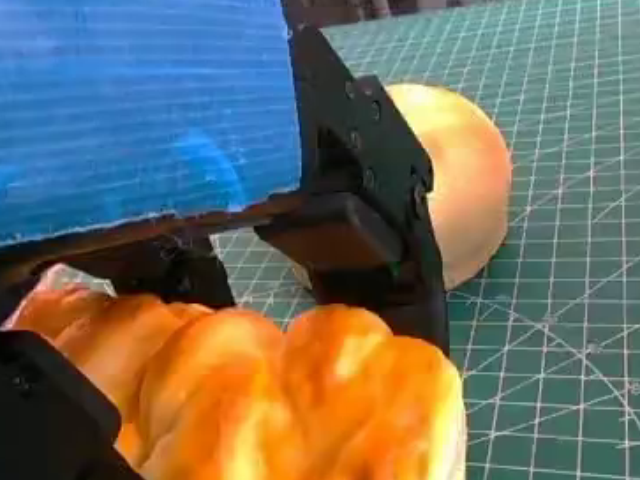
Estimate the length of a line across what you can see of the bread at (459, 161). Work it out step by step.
Actual size ~ 5.4 cm
Edge pixels: (437, 86), (490, 260)
Apparent size = sqrt((490 - 437)**2 + (260 - 86)**2) = 182 px
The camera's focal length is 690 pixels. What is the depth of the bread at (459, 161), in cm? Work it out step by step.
Depth = focal length * actual size / apparent size = 690 * 5.4 / 182 = 20.5 cm
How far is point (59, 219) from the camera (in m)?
0.063
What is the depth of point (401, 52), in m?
0.370
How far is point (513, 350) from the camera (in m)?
0.182
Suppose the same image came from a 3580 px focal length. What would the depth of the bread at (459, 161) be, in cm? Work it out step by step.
Depth = focal length * actual size / apparent size = 3580 * 5.4 / 182 = 106.2 cm
